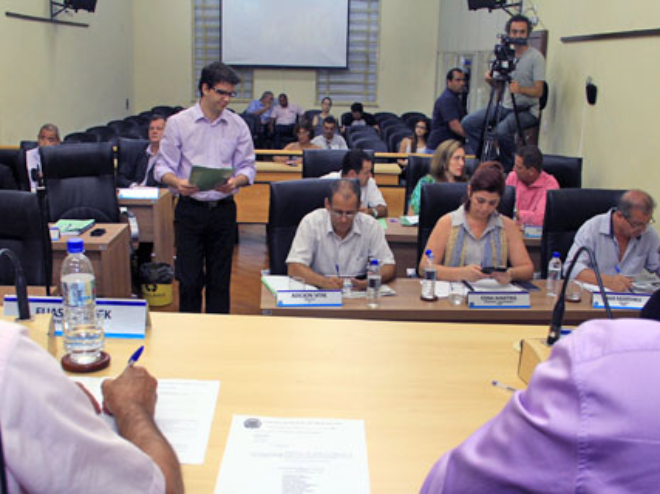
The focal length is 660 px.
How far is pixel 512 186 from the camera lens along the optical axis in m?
4.08

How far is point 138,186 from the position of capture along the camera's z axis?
536cm

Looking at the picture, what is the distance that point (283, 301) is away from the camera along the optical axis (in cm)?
255

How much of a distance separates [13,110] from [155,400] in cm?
668

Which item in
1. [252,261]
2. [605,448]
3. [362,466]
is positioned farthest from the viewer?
[252,261]

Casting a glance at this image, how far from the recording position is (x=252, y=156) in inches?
153

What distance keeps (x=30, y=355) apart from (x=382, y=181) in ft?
17.7

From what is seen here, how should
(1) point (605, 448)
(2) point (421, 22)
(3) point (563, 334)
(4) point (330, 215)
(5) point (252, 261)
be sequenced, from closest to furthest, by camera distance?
1. (1) point (605, 448)
2. (3) point (563, 334)
3. (4) point (330, 215)
4. (5) point (252, 261)
5. (2) point (421, 22)

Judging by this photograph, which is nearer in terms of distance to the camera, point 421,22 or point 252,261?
point 252,261

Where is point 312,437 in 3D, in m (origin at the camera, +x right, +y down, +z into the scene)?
(-0.04, 0.41, 1.42)

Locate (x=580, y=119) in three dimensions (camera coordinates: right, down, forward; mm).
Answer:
(2136, -1088, 5591)

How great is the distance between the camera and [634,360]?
758 mm

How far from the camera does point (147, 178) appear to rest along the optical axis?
5.43 meters

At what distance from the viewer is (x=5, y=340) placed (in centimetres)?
78

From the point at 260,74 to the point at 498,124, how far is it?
7657 millimetres

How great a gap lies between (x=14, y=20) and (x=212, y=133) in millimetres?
4729

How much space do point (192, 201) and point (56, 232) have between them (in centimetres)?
74

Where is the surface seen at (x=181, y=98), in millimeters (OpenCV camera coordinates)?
(-2943, -2958, 13011)

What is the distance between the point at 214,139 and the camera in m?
3.75

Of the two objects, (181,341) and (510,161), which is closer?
(181,341)

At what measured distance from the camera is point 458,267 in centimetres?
304

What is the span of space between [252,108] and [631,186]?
25.8 ft

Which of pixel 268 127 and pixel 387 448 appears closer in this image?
pixel 387 448
